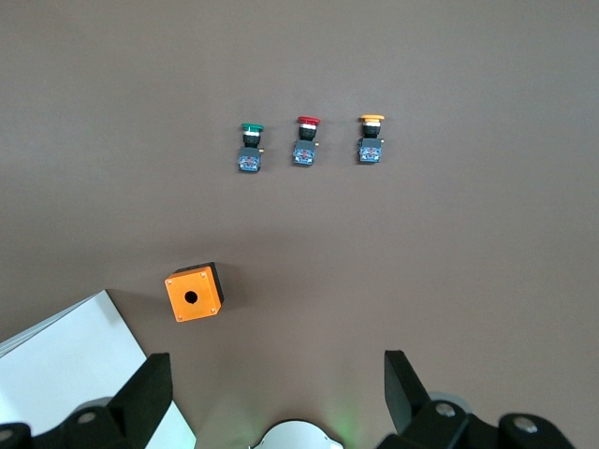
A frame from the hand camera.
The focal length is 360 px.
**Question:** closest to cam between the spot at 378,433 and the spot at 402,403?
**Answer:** spot at 402,403

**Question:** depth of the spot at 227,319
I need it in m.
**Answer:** 0.677

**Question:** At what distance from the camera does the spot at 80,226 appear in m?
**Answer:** 0.646

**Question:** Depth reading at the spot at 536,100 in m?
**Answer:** 0.612

